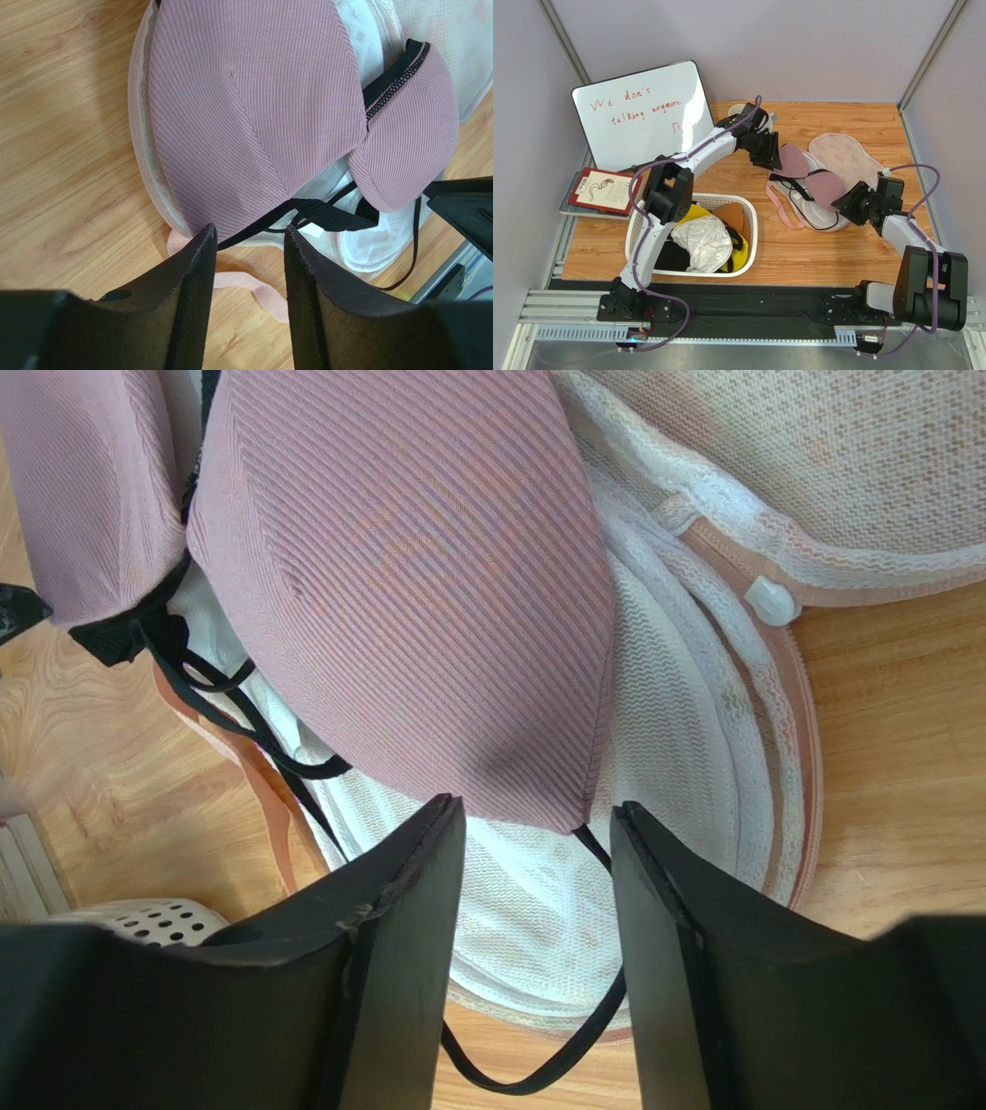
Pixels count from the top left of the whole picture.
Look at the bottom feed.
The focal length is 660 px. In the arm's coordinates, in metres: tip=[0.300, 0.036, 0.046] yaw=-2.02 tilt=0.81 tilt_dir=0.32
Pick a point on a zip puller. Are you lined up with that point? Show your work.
Zip puller: pixel (773, 602)
Spot straight below the gripper: (555, 801)
Error right in the picture ≈ 0.042 m
Error up in the picture ≈ 0.048 m
Picture right, in the arm's axes = (cos(yaw), sin(yaw)) = (cos(-2.02), sin(-2.02)) = (-0.434, -0.901)
Picture up, in the arm's axes = (-sin(yaw), cos(yaw)) = (0.901, -0.434)
Move = error right × picture right + error up × picture up = 0.042 × (-0.434, -0.901) + 0.048 × (0.901, -0.434) = (0.025, -0.059) m
Goal = tip + move = (0.300, 0.036) + (0.025, -0.059) = (0.325, -0.023) m
Distance to move = √(0.025² + (-0.059)²) = 0.064 m
Lined up (within 0.02 m)? 0.064 ≥ 0.02, so no
